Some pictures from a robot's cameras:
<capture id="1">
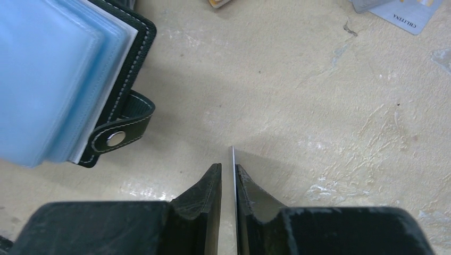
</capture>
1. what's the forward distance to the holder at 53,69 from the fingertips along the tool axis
0.4in.
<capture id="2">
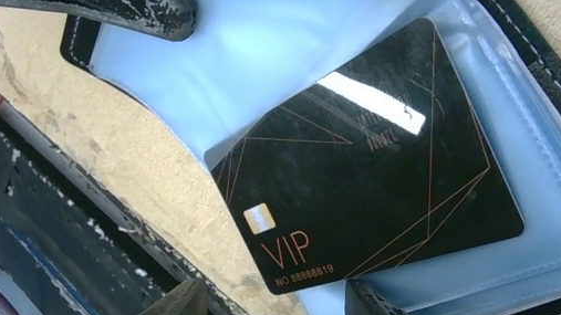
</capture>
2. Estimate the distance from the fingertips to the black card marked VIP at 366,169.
1.9in.
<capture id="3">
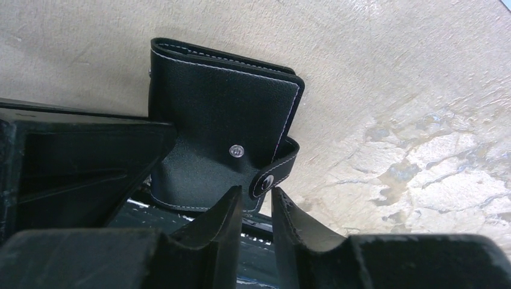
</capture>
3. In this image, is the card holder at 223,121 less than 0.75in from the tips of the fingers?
No.
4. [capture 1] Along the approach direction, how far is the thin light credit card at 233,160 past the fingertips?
1.0in.
